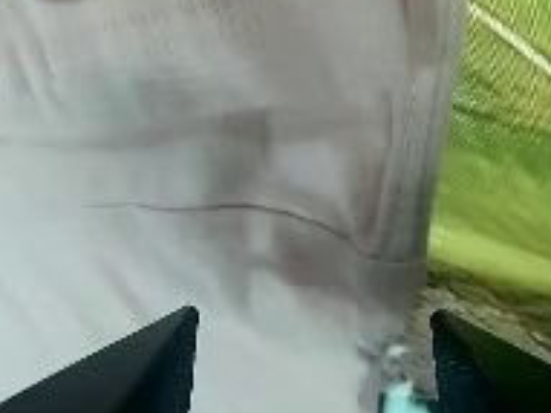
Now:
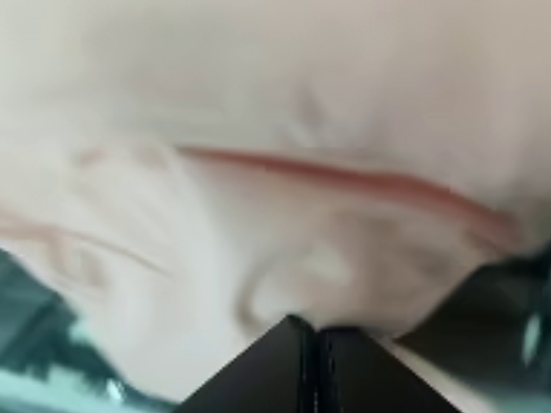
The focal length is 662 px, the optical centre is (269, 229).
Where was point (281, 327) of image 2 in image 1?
on the gripper
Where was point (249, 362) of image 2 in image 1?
on the gripper
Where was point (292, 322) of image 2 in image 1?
on the gripper
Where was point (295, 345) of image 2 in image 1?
on the gripper
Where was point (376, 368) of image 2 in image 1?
on the gripper
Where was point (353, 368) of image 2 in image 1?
on the gripper
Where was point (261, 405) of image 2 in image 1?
on the gripper
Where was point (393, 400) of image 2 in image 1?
on the gripper
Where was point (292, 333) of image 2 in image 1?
on the gripper
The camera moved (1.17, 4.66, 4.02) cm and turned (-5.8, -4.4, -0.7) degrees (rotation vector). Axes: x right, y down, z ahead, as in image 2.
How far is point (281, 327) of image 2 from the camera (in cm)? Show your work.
In image 1: it moves with the camera, so can't triangulate
Estimated depth: about 14.8 cm
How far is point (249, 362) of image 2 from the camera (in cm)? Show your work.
In image 1: it moves with the camera, so can't triangulate
Estimated depth: about 12.7 cm
